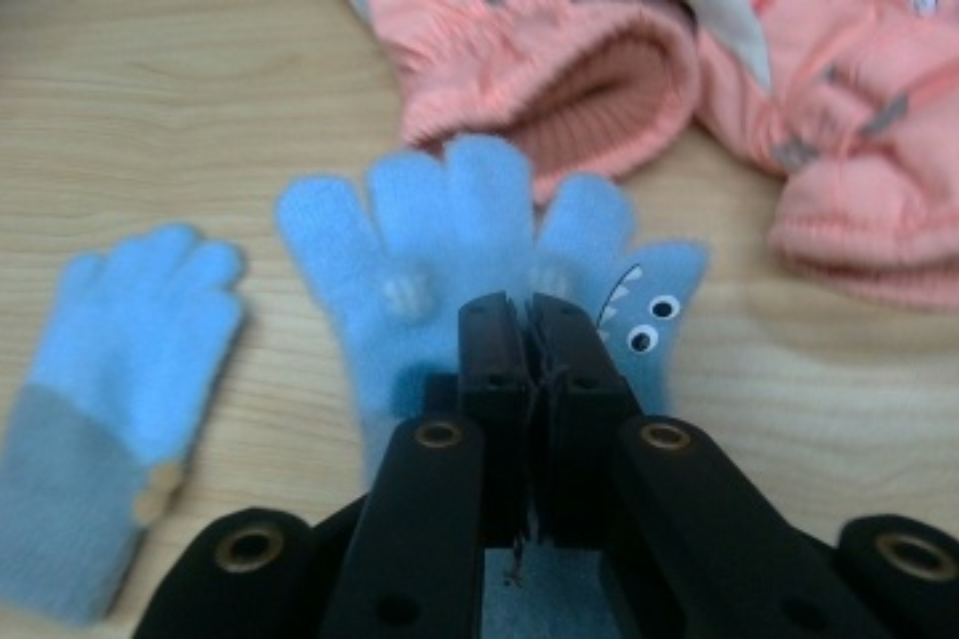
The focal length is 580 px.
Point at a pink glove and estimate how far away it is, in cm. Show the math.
Pixel: (560, 73)
Endpoints: (406, 101), (693, 101)
Apparent size = 693 - 406 = 287 px
Physical size ~ 9.2 cm
Depth = focal length * physical size / apparent size = 580 * 9.2 / 287 = 18.6 cm
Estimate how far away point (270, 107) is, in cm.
25.8
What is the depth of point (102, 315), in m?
0.204
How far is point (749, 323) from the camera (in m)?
0.171
